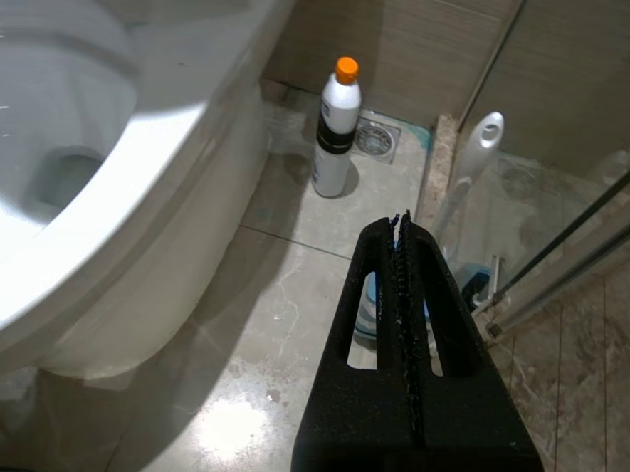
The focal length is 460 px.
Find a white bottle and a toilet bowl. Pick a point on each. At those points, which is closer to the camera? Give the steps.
White bottle: at (342, 97), depth ≈ 67.0 cm
Toilet bowl: at (79, 141), depth ≈ 56.1 cm
Depths: 56.1 < 67.0
Closer: toilet bowl
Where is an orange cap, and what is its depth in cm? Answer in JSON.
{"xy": [348, 66], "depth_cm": 65.2}
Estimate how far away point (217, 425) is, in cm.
65.5
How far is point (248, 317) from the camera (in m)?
0.738
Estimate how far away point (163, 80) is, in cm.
40.9
